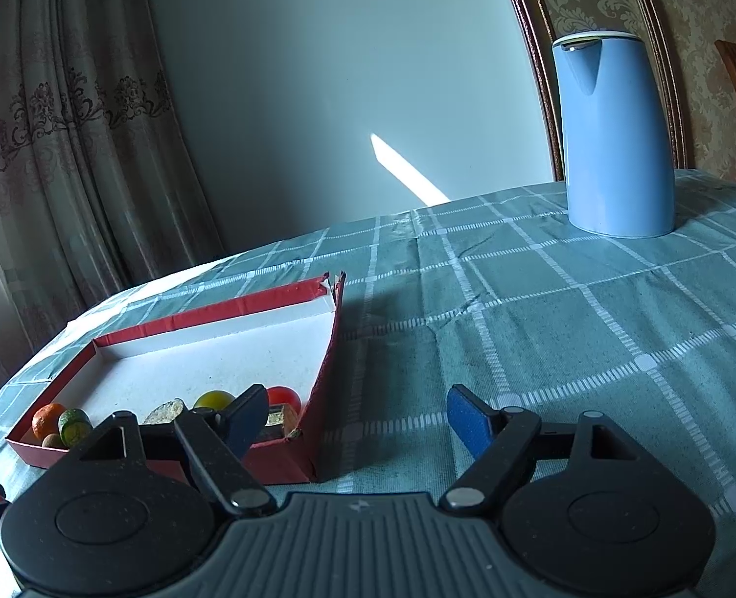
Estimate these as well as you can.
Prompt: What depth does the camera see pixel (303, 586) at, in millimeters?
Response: About 37mm

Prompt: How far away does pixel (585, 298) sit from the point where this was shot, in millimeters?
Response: About 244mm

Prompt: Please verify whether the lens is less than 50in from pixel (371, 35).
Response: Yes

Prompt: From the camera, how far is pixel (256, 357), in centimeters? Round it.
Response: About 29cm

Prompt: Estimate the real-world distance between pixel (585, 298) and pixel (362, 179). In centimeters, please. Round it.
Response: About 94cm

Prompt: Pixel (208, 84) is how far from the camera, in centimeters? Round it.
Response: About 107cm

